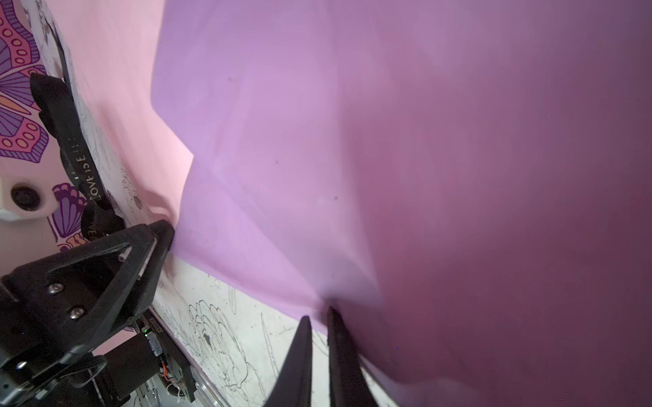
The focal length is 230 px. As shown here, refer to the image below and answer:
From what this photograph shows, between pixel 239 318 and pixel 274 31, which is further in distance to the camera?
pixel 239 318

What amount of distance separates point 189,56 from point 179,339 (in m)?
0.34

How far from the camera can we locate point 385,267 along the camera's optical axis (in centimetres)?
7.3

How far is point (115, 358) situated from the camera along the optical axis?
311 millimetres

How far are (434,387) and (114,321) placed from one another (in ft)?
0.67

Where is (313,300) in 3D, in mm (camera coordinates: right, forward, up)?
(-3, 101, -42)

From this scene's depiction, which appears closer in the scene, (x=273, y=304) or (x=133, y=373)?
(x=273, y=304)

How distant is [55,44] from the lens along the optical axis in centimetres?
28.9

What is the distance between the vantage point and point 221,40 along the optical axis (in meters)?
0.07

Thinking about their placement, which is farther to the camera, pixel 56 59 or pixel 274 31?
pixel 56 59

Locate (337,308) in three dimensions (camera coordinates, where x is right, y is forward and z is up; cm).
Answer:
(0.7, 9.3, -4.2)

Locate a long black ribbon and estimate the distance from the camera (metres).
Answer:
[79,165], 0.337 metres

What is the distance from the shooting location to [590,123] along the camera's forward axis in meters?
0.04

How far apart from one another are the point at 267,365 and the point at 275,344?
28 millimetres

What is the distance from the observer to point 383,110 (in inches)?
2.21

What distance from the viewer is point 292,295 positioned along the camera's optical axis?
108 mm

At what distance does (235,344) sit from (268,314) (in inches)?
2.90

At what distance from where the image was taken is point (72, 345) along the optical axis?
0.14 metres
